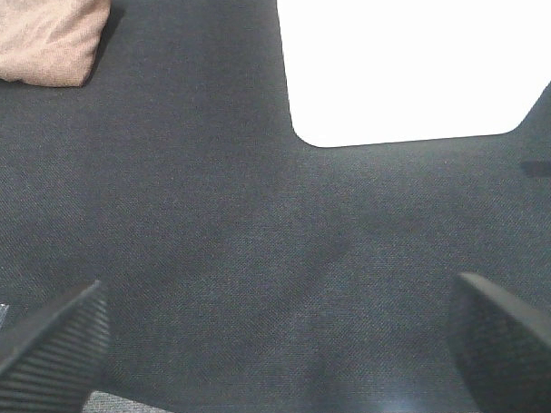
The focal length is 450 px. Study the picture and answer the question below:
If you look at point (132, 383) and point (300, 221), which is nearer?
point (132, 383)

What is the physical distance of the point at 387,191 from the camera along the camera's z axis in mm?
401

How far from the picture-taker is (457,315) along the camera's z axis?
110mm

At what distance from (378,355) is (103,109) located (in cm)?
35.1

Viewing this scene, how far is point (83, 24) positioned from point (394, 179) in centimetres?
38.1

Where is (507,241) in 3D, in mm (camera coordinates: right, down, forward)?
(188, 28, 372)

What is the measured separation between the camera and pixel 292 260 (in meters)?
0.37

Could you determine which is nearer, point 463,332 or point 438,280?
point 463,332

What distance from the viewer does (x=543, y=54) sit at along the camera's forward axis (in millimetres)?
340

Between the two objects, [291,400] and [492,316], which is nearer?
[492,316]

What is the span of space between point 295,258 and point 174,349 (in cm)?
11.4

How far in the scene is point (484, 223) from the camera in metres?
0.38

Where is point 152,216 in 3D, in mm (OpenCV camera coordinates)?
(-106, 9, 395)

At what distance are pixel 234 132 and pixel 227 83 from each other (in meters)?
0.07

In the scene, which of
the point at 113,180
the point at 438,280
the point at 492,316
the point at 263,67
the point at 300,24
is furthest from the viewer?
the point at 263,67

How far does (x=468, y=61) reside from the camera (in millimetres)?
342

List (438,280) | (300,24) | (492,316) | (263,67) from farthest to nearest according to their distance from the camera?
(263,67)
(438,280)
(300,24)
(492,316)

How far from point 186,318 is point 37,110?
28.2cm

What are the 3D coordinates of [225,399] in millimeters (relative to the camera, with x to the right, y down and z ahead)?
(-34, 131, 315)

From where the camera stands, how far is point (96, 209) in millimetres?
400

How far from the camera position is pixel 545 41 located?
1.075 feet

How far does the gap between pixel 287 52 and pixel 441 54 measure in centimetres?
11.3

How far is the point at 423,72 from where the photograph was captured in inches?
13.73
